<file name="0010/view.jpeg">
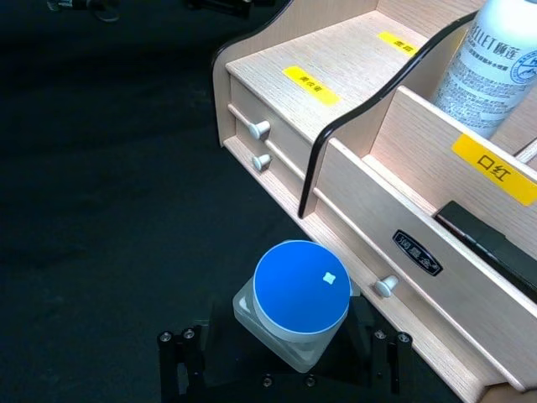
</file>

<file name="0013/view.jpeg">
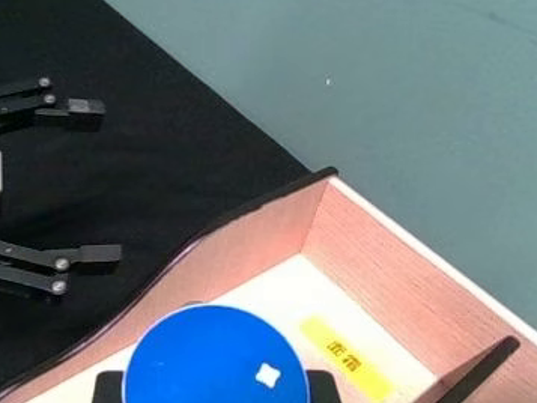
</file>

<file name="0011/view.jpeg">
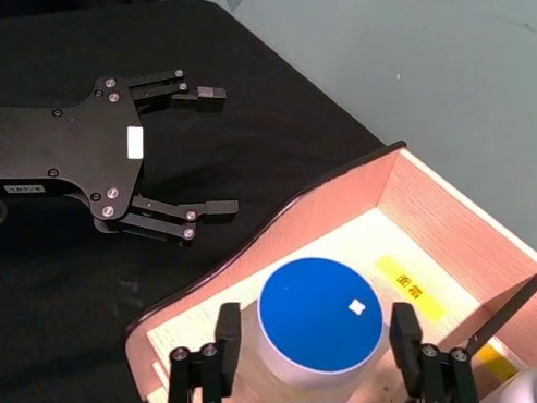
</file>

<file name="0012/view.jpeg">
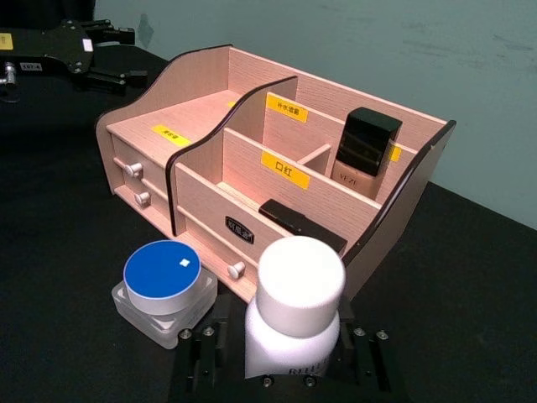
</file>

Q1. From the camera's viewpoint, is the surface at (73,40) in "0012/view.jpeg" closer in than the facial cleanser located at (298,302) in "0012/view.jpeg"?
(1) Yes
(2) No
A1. 2

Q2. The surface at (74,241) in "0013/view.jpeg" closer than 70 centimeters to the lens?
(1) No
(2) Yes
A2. 2

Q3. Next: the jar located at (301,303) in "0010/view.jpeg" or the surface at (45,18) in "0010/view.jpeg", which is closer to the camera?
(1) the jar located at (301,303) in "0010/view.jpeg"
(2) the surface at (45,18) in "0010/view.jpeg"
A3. 1

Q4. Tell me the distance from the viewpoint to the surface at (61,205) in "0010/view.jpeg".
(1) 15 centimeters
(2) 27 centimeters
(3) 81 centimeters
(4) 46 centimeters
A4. 2

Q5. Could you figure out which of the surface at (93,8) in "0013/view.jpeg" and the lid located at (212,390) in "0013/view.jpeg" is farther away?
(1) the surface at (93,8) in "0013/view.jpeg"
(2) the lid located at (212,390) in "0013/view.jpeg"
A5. 1

